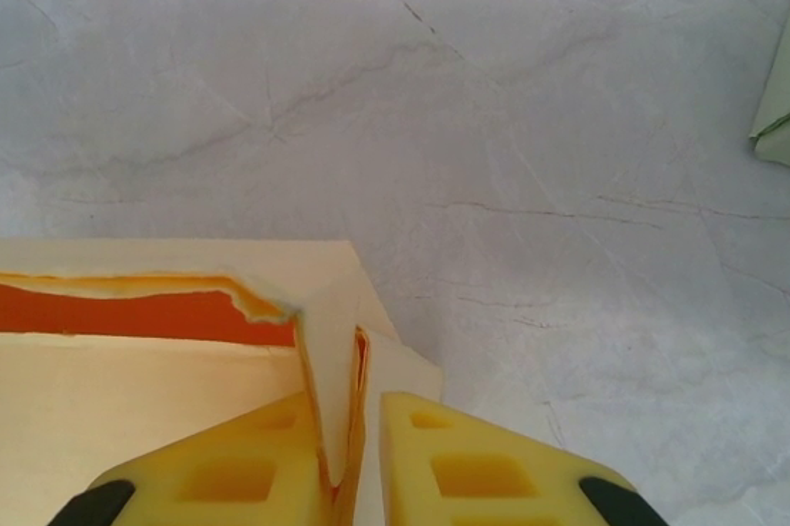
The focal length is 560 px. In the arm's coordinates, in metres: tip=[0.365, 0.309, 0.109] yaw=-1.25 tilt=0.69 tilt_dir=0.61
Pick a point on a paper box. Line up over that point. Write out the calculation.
Paper box: at (782, 121)
Where the gripper would land: (418, 373)
Error right in the picture ≈ 0.104 m
Error up in the picture ≈ 0.069 m
Picture right, in the arm's axes = (cos(yaw), sin(yaw)) = (cos(-1.25), sin(-1.25)) = (0.315, -0.949)
Picture up, in the arm's axes = (-sin(yaw), cos(yaw)) = (0.949, 0.315)
Move = error right × picture right + error up × picture up = 0.104 × (0.315, -0.949) + 0.069 × (0.949, 0.315) = (0.098, -0.077) m
Goal = tip + move = (0.365, 0.309) + (0.098, -0.077) = (0.463, 0.232) m
Length of the move = √(0.098² + (-0.077)²) = 0.125 m
Lined up before the move (within 0.02 m)? 0.125 ≥ 0.02, so no
